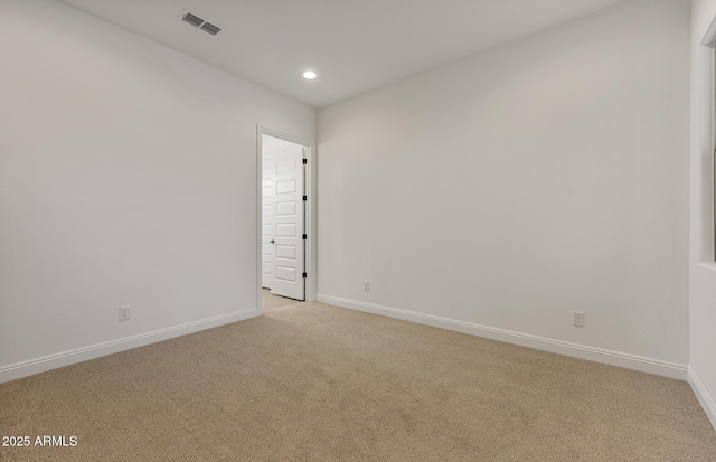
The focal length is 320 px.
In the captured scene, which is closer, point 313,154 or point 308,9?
point 308,9

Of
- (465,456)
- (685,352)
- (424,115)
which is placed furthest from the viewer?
(424,115)

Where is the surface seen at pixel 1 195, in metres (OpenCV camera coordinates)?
(-2.60, -0.26, 2.34)

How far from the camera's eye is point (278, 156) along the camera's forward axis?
5.50m

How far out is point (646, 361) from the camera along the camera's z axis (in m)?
2.49

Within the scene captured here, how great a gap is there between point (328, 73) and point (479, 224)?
8.05 ft

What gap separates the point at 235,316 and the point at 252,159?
1938mm

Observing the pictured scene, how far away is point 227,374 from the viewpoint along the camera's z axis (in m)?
2.48

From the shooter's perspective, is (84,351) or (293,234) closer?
(84,351)

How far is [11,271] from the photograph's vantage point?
2.38m

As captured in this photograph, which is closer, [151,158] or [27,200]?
[27,200]

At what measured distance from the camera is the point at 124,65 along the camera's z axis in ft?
9.76

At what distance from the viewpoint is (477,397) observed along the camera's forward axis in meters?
2.13

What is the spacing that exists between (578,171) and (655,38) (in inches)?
42.7

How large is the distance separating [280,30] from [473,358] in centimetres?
344

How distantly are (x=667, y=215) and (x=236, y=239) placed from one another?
4.10 metres

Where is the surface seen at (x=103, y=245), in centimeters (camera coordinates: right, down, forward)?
(-225, 13, 284)

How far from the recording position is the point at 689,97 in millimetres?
2352

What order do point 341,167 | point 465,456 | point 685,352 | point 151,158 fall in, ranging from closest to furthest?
point 465,456 < point 685,352 < point 151,158 < point 341,167

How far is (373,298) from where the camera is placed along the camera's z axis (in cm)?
426

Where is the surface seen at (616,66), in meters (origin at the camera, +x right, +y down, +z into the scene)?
(2.12, -1.34, 2.62)

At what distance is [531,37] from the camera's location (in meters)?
3.03

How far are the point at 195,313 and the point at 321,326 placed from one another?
1.38 metres
